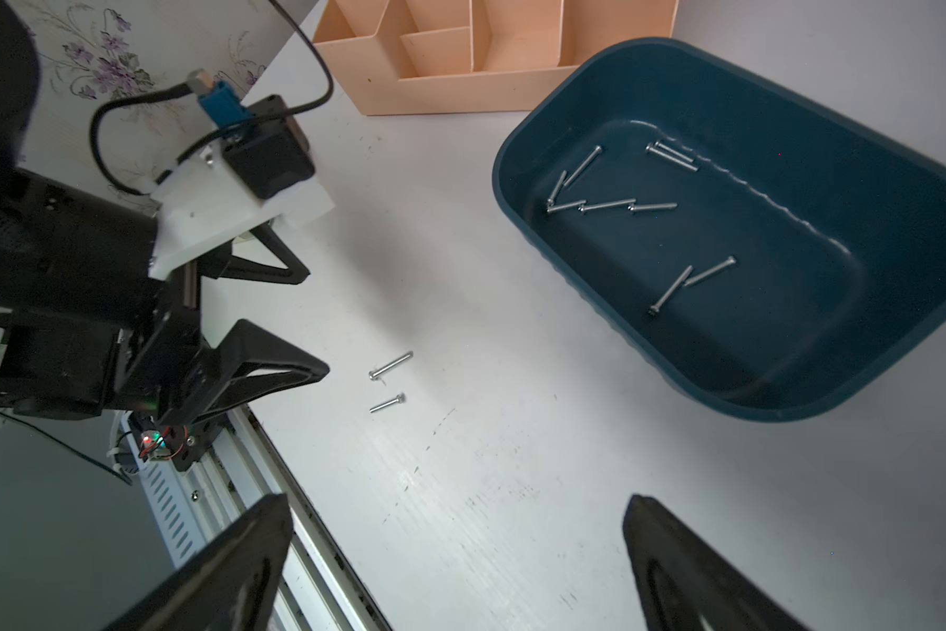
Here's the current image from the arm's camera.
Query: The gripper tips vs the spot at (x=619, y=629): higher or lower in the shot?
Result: higher
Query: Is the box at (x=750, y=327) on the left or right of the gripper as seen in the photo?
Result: right
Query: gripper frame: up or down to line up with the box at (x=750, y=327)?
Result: down
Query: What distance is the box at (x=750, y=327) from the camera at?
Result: ~0.239 m
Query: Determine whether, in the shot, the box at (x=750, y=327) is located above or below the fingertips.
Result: above
